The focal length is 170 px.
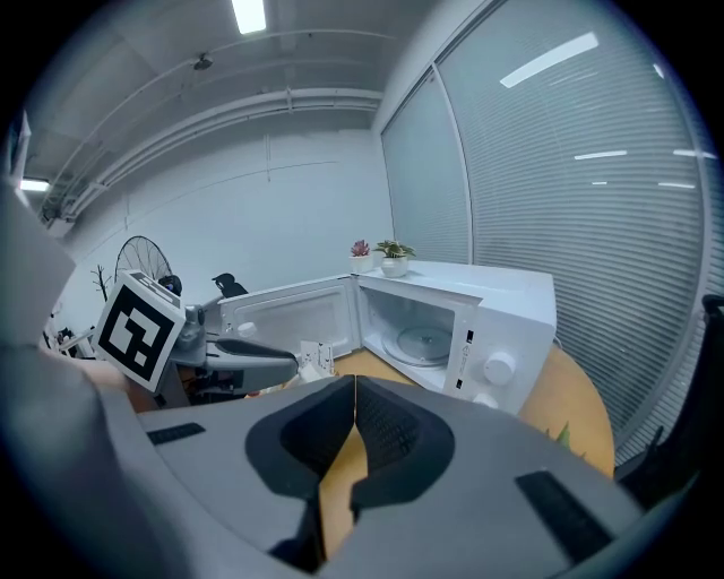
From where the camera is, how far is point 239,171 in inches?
61.34

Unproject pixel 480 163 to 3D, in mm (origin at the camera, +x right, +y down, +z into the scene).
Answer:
(670, -707, 709)

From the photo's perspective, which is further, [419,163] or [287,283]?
[287,283]

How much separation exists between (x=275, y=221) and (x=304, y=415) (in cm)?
212.2

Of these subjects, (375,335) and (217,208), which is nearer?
(375,335)

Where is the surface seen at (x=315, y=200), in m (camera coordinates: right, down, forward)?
(-0.521, -1.024, 1.802)

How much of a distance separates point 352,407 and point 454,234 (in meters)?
1.251

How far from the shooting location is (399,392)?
0.082m

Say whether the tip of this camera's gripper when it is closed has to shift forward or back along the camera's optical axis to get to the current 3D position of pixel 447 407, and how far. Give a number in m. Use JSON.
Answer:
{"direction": "back", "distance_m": 0.042}

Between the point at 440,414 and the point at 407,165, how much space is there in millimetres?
1799

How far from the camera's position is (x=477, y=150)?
689mm

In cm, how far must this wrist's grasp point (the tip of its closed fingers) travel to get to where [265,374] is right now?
9.8

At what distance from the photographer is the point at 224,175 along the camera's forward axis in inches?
60.08

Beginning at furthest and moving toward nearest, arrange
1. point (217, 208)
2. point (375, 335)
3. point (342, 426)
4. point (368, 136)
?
point (368, 136), point (217, 208), point (375, 335), point (342, 426)

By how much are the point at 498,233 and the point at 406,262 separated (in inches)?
31.22

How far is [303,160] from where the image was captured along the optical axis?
168.5 centimetres

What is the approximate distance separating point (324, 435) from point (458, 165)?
1.320m

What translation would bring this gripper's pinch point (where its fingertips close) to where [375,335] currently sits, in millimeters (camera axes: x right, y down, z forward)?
(54, 93, 428)

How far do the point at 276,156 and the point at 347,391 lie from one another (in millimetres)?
2456

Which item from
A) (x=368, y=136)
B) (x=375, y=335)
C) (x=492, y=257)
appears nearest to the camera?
(x=375, y=335)

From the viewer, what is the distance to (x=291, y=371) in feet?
0.554

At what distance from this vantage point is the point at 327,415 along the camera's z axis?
0.077m

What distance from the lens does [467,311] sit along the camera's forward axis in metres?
0.233

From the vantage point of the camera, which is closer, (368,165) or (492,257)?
(492,257)

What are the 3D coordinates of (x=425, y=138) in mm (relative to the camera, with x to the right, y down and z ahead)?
(507, -1171, 1017)

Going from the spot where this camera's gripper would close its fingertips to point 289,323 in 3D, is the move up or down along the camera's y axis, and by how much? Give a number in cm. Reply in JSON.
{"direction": "down", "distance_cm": 3.8}

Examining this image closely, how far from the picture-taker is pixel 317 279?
446mm
